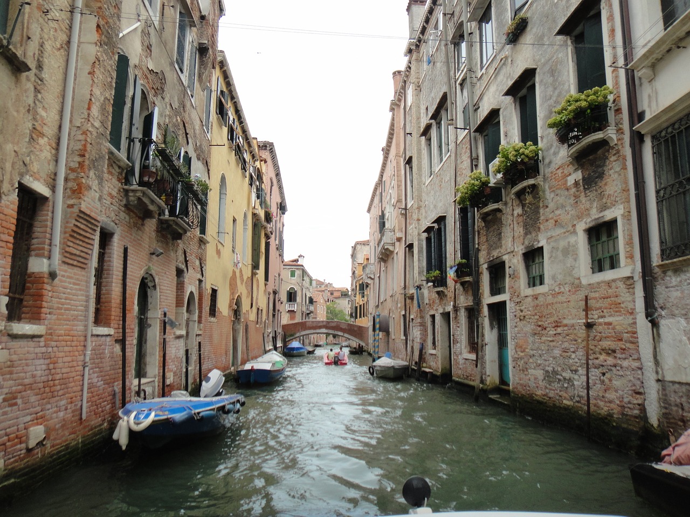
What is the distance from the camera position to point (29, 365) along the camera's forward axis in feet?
15.9

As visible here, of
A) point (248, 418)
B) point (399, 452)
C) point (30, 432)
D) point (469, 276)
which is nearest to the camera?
point (30, 432)

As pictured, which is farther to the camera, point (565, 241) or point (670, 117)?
point (565, 241)

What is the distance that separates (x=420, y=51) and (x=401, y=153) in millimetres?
5386

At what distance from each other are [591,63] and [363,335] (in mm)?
30370

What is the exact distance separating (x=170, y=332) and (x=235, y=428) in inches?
85.6

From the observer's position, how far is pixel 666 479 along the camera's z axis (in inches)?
159

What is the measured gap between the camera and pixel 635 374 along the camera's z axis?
606 cm

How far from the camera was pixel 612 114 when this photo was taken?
6.46 meters

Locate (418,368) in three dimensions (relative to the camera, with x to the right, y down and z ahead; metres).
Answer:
(2.32, 3.47, 16.42)

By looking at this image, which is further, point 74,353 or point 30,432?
point 74,353

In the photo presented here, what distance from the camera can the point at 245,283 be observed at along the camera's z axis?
18875 millimetres

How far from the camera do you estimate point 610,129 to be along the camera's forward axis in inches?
250

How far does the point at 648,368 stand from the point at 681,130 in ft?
8.50

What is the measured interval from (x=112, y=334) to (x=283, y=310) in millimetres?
36721

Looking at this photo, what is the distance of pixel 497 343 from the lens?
10.8 meters

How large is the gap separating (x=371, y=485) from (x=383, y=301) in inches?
891

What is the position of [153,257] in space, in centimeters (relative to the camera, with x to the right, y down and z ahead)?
(-310, -1, 845)

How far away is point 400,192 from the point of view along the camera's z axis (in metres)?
23.0

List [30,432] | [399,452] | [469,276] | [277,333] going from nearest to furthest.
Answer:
1. [30,432]
2. [399,452]
3. [469,276]
4. [277,333]

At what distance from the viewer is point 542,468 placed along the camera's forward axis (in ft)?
19.2

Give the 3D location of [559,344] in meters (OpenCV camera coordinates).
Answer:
(3.22, 1.29, 7.82)
